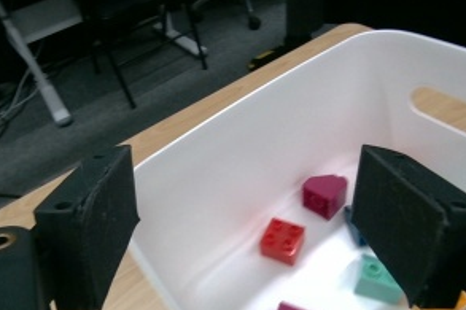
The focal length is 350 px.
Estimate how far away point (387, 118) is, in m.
0.316
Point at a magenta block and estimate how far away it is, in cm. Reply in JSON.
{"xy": [325, 186], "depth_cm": 31.5}
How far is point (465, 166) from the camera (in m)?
0.281
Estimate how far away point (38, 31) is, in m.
1.667
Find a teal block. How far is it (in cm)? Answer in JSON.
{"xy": [376, 286], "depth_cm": 26.1}
